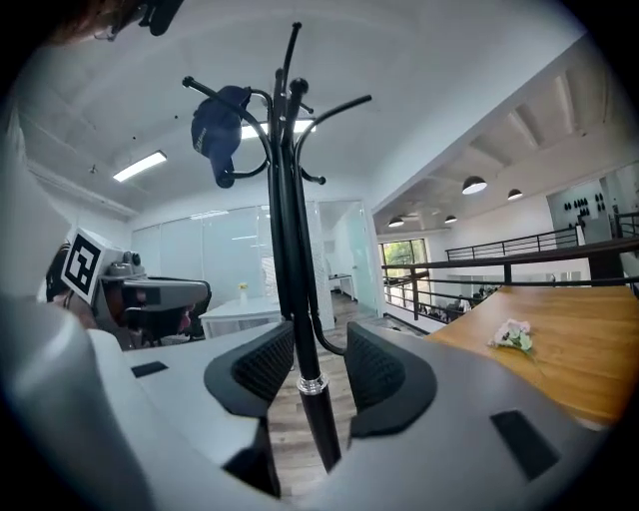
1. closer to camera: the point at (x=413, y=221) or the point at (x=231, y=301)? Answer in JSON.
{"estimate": "point at (x=231, y=301)"}
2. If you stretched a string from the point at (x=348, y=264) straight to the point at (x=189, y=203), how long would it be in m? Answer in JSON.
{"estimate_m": 3.84}
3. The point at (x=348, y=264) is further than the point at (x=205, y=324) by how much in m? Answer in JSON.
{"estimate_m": 2.25}
